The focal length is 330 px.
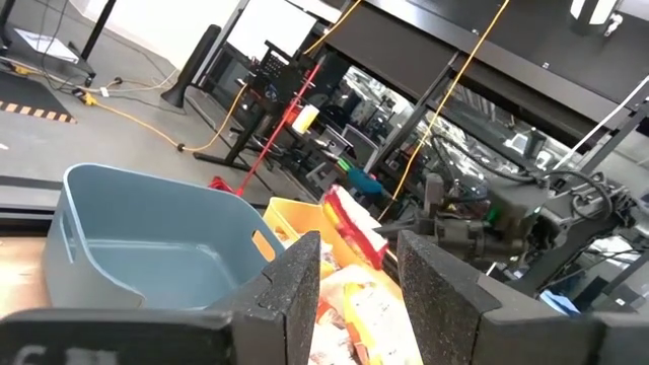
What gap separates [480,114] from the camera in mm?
3205

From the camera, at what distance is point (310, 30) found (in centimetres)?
331.9

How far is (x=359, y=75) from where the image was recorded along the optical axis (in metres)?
3.674

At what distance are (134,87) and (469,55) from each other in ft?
10.257

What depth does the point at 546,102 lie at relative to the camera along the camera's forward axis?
2.788 meters

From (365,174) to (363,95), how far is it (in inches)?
65.04

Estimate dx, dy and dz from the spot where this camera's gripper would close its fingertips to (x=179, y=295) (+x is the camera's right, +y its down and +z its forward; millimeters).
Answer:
(-158, 91, 218)

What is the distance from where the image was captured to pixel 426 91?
327.6cm

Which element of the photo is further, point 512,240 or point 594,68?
point 594,68

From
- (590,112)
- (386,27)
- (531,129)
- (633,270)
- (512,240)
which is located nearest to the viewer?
(512,240)

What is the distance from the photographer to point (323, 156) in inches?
87.96

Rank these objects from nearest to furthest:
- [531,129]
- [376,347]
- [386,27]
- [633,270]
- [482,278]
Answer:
[482,278] → [376,347] → [633,270] → [531,129] → [386,27]

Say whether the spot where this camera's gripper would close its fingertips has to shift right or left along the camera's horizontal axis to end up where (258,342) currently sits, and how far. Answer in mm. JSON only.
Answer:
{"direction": "left", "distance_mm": 19}

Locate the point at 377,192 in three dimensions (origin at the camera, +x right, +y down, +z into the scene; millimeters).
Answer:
(351, 44, 2303)

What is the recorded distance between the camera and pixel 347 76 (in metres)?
3.732

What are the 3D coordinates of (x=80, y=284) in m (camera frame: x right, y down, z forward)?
(-0.160, 0.064, 0.210)

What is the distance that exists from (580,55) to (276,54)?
246.5 cm

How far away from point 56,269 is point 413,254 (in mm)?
272

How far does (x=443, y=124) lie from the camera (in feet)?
11.125

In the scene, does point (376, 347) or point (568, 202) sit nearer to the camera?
point (376, 347)

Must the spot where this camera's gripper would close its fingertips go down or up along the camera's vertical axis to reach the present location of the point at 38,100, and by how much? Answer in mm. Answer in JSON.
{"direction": "up", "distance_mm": 529}

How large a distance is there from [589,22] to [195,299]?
2452mm

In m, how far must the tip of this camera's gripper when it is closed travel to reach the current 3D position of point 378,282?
0.373

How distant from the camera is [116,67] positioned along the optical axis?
3075mm

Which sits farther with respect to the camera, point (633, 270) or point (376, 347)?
point (633, 270)

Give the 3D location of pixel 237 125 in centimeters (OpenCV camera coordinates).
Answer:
(-100.9, -68.1, 368.8)

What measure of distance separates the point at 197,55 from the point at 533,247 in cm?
347.4
